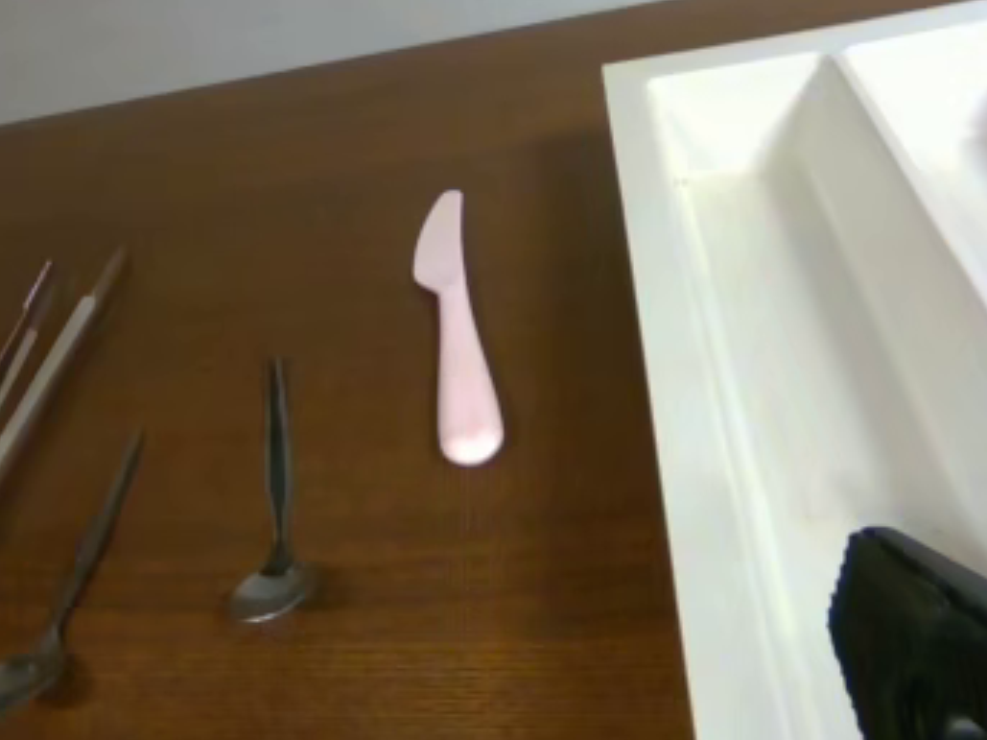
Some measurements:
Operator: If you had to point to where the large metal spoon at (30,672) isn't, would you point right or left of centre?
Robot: Right
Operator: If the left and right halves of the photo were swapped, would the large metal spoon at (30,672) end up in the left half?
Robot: No
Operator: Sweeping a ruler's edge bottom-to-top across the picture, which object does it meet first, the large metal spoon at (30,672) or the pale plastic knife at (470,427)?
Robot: The large metal spoon
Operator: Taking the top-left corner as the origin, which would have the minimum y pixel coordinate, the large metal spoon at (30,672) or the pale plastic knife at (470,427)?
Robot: The pale plastic knife
